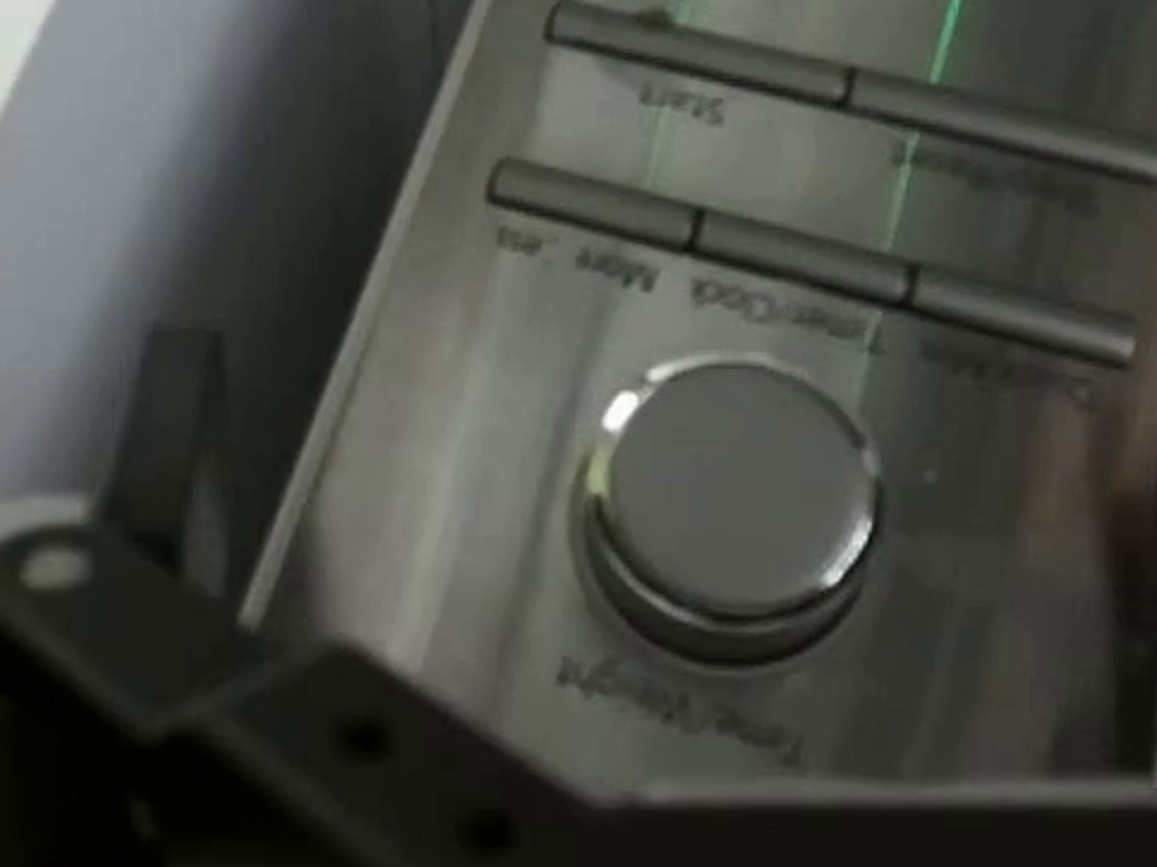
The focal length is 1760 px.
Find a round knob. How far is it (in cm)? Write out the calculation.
Pixel: (734, 463)
Edge pixels: (680, 653), (773, 365)
Apparent size = sqrt((773 - 680)^2 + (653 - 365)^2) = 303 px
True size: about 2.9 cm
Distance from the camera = focal length * true size / apparent size = 1760 * 2.9 / 303 = 16.8 cm
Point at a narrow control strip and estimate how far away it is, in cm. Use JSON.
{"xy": [659, 44], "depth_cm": 20.5}
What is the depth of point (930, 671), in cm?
17.1
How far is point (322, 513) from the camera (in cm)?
18.6
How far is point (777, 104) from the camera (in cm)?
20.1
